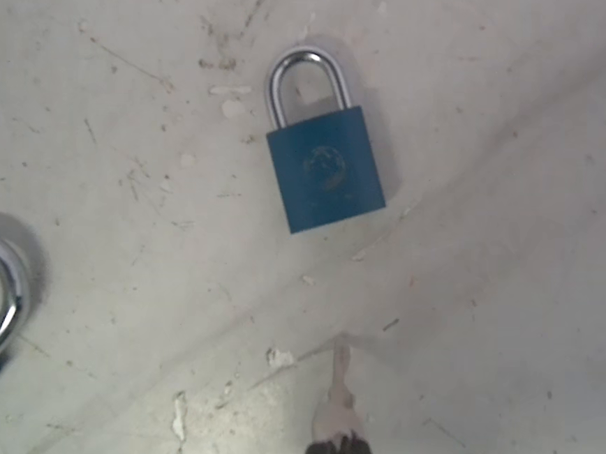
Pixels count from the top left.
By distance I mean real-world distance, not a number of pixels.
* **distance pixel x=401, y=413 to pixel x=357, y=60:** 0.087 m
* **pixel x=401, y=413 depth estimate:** 0.126 m
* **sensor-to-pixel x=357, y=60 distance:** 0.119 m
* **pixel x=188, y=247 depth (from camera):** 0.132 m
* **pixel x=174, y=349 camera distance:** 0.136 m
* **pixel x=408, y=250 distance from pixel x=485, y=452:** 0.053 m
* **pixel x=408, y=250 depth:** 0.121 m
